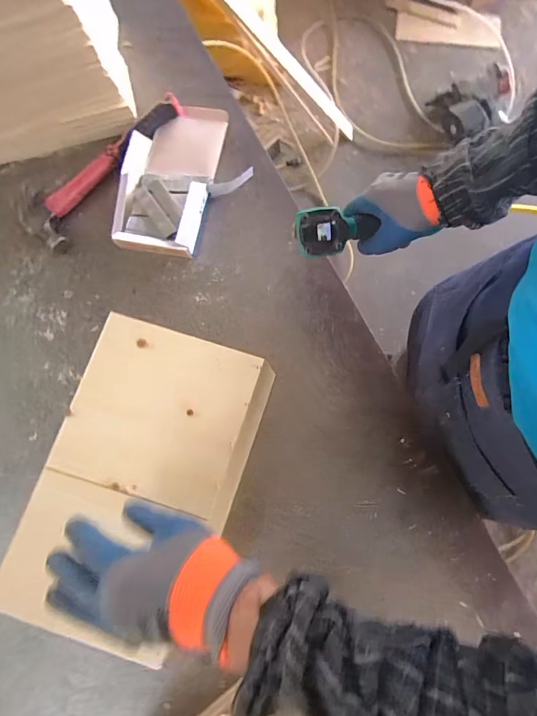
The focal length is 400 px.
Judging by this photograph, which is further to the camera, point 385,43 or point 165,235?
point 385,43

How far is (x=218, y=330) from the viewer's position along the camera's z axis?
2.069 feet

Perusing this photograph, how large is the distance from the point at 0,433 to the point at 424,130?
1.65 meters

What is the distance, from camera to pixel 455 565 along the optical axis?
0.53 meters

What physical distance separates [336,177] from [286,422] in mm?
1270

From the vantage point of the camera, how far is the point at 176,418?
0.48m

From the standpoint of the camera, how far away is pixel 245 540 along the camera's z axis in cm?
55.2

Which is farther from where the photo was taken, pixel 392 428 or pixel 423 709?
pixel 392 428

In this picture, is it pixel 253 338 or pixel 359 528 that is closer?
pixel 359 528

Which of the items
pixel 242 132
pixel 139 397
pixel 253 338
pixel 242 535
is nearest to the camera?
pixel 139 397

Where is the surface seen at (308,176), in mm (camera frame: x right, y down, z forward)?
(167, -700, 1532)

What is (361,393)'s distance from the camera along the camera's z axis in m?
0.58

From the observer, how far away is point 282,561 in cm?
54.1

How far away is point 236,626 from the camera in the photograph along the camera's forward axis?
0.963ft

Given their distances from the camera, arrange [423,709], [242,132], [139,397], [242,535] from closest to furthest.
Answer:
[423,709], [139,397], [242,535], [242,132]

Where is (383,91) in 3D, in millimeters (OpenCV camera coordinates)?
(462, -1054, 1534)

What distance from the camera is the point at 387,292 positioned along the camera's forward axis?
1.38 m

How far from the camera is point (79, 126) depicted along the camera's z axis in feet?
2.34

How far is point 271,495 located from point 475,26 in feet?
6.62

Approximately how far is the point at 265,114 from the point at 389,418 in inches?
60.01

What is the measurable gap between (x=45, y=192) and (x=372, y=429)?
2.234ft

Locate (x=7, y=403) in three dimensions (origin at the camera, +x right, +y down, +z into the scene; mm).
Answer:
(-396, 71, 662)

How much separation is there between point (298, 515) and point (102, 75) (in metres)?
0.72
